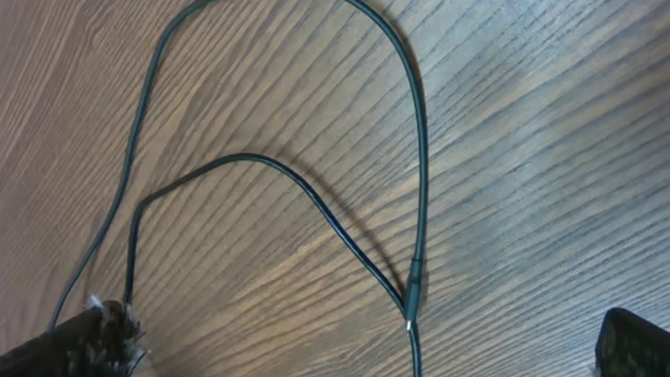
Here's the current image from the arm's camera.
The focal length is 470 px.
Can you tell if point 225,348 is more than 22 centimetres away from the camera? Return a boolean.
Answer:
true
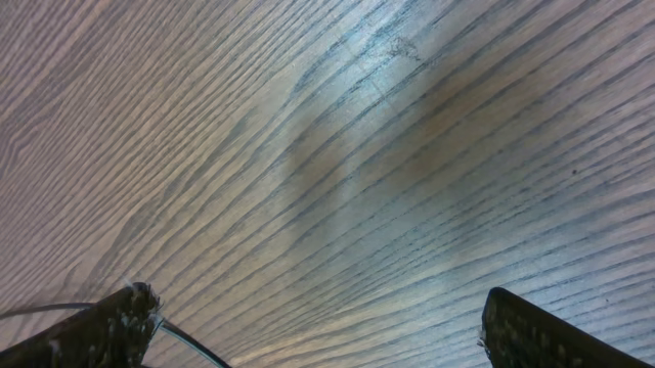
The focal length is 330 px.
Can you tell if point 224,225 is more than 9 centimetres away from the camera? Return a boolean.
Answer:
true
